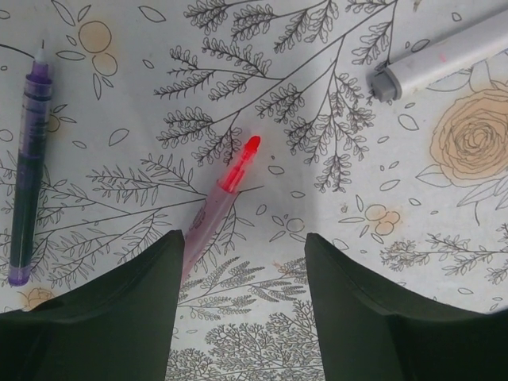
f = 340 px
Q1. Suppose you tipped the photo onto its side so its top edge faced right. Which of the red-ended pen at pixel (213, 212) or the blue-ended pen at pixel (37, 79) would sit nearer the right edge?
A1. the blue-ended pen

Q2. Would the blue-ended pen at pixel (37, 79) mostly fit inside a crop of the image's right half?
A2. no

Q3. In a sideways sweep starting at the far left edge of the camera view, does the gripper line up with the blue-ended pen at pixel (37, 79) after or before its current spot?
A3. before

